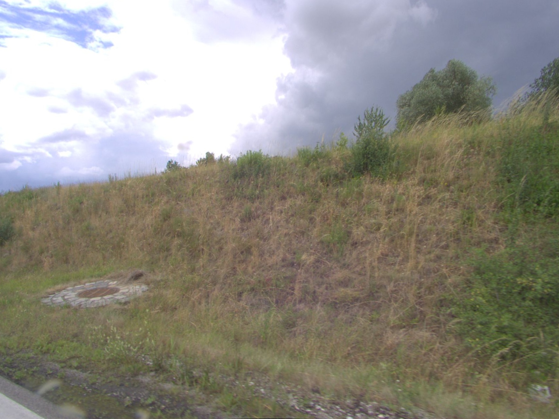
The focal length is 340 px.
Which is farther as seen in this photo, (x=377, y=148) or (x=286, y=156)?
(x=286, y=156)

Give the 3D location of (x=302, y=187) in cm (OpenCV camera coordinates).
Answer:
(60, -57, 932)

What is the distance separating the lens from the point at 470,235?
6.29m

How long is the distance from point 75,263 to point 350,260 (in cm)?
829

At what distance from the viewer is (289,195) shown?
946 cm

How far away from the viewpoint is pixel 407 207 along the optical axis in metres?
7.41

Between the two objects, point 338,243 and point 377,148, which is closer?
point 338,243

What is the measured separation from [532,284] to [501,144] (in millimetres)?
4836

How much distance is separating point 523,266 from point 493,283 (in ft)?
1.48

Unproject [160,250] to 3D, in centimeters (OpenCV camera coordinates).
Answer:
(-317, 105, 898)

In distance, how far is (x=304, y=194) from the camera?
927 cm

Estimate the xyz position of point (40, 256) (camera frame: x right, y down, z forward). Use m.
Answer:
(-8.20, 1.54, 11.42)

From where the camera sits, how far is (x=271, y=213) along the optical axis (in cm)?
888

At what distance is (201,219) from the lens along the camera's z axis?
984cm

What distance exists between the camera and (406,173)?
849 cm

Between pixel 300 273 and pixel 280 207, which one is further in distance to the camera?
pixel 280 207

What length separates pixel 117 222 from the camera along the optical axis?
11.6m

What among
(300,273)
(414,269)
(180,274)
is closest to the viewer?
(414,269)

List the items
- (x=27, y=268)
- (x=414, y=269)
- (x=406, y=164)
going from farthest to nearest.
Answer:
(x=27, y=268), (x=406, y=164), (x=414, y=269)

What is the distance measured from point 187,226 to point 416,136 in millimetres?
7279

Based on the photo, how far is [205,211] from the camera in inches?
404

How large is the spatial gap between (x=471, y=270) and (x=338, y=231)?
8.04ft

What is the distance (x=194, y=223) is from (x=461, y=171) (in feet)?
23.1
